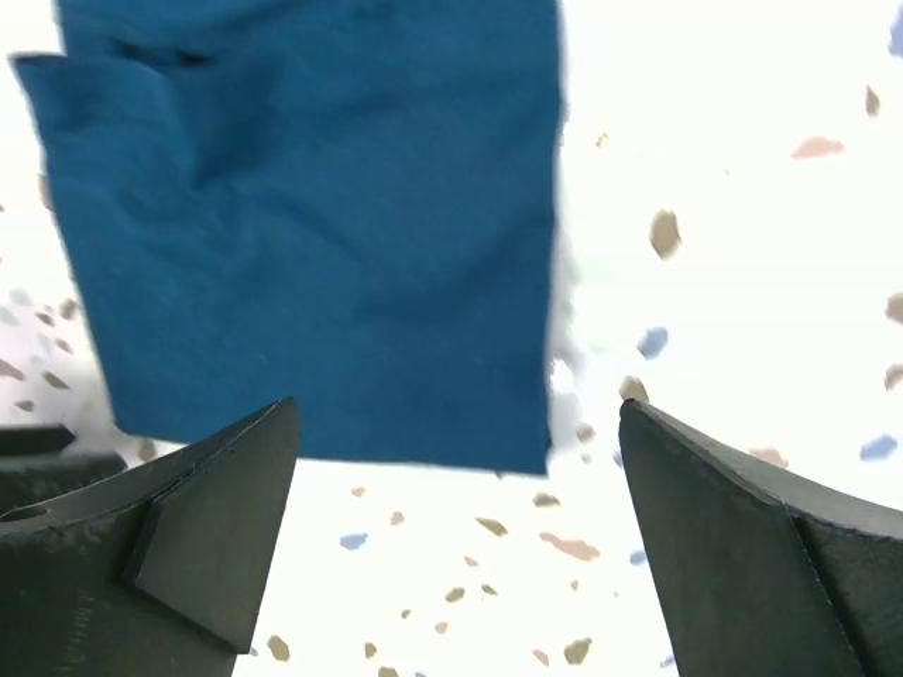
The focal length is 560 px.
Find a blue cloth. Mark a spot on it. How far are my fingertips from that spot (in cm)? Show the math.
Where the fingertips would meet: at (457, 414), depth: about 14.9 cm
Blue cloth: at (302, 186), depth: about 25.3 cm
Ahead = object depth - fingertip depth = 25.3 - 14.9 = 10.4 cm
Right of the fingertips: about -7.2 cm
Down from the fingertips: about -9.1 cm
Total distance = sqrt(ahead^2 + right^2 + down^2) = sqrt(10.4^2 + (-7.2)^2 + (-9.1)^2) = 15.6 cm
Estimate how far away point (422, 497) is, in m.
0.281
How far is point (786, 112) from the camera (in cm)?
20.6
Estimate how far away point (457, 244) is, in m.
0.240
